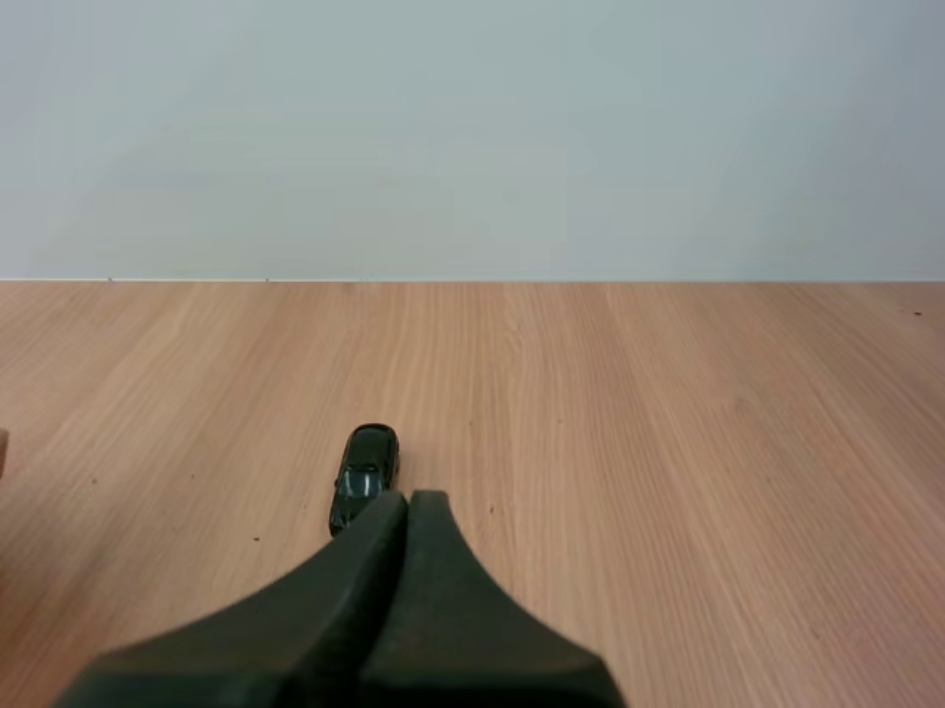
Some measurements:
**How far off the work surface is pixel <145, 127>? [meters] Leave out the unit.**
0.127

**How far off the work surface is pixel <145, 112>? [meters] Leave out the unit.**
0.137

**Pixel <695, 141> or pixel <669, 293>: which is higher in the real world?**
pixel <695, 141>

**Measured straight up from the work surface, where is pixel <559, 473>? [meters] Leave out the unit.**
0.000

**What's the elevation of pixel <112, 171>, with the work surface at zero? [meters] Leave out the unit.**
0.094

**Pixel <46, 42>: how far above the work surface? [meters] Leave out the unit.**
0.181

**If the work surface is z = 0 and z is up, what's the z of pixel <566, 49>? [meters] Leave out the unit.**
0.176

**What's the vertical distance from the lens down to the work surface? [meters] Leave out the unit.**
0.224

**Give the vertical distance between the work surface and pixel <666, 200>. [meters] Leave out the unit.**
0.070

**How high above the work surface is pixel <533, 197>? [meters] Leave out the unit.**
0.072

